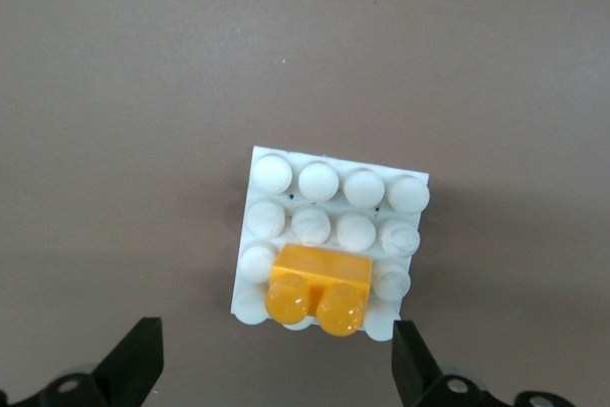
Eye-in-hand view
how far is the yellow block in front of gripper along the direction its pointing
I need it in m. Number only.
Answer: 0.079
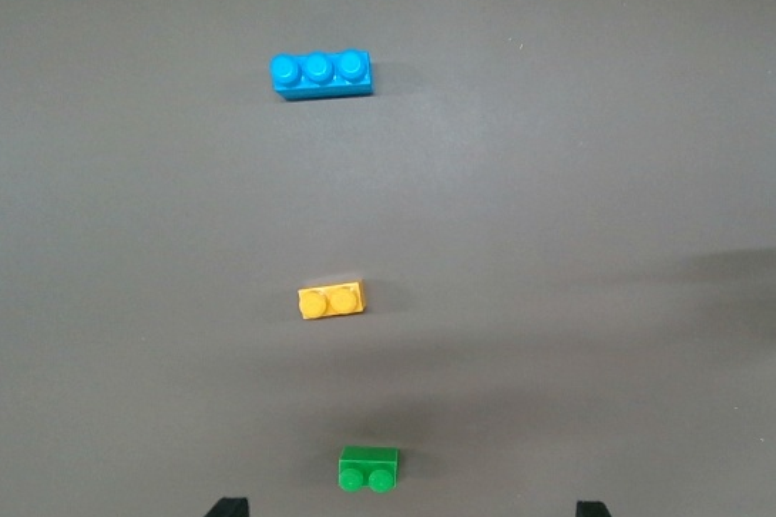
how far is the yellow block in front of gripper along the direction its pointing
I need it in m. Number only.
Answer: 0.401
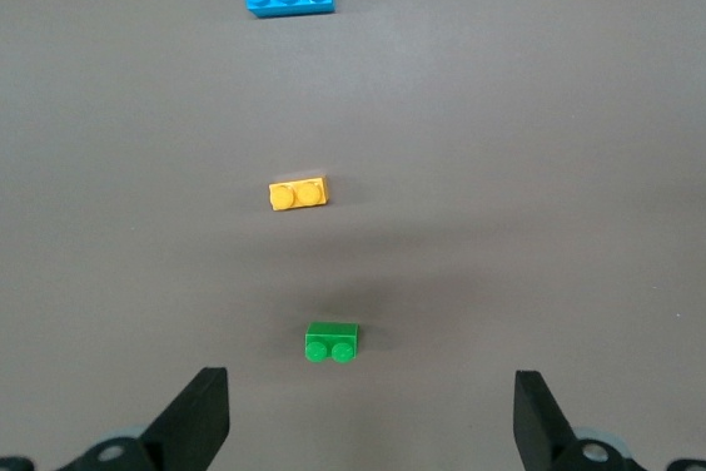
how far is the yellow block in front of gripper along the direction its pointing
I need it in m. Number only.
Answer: 0.401
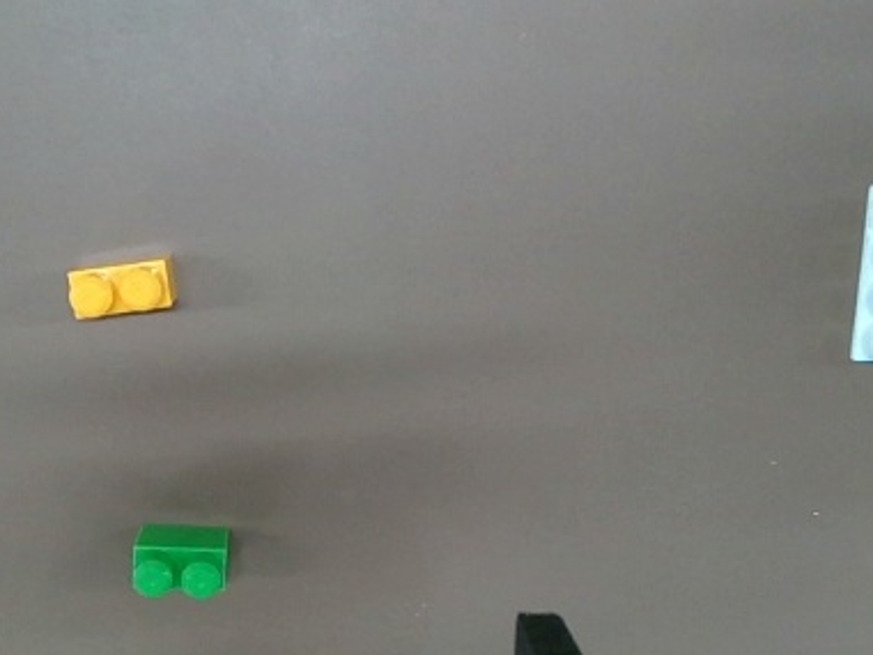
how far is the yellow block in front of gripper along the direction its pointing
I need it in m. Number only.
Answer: 0.402
